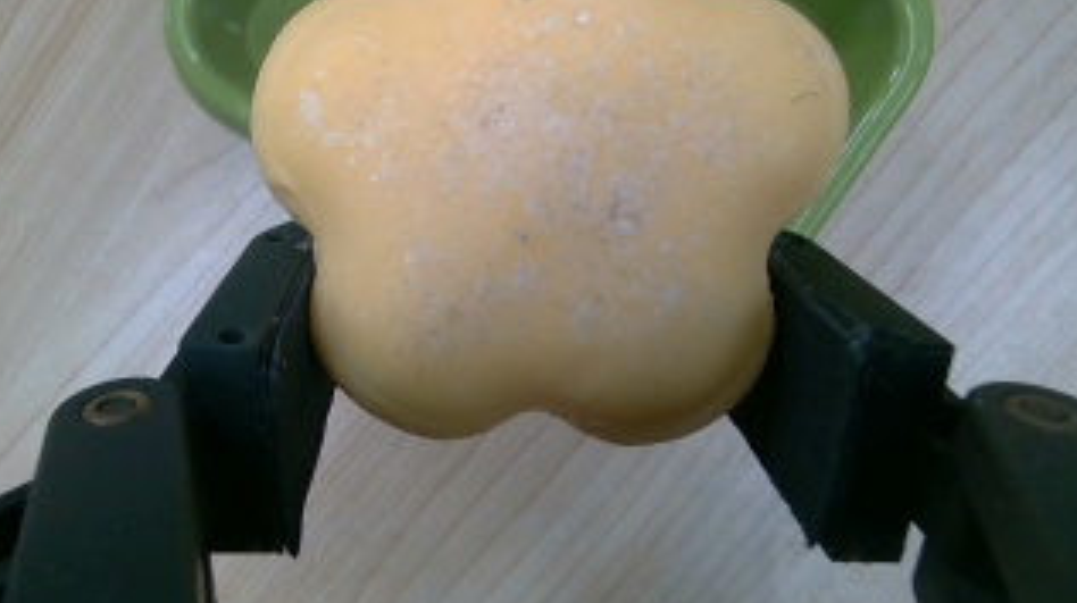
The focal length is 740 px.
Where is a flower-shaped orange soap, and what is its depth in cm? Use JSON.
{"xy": [547, 124], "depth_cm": 7.3}
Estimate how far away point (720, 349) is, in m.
0.077
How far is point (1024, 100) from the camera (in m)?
0.163
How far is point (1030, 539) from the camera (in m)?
0.055
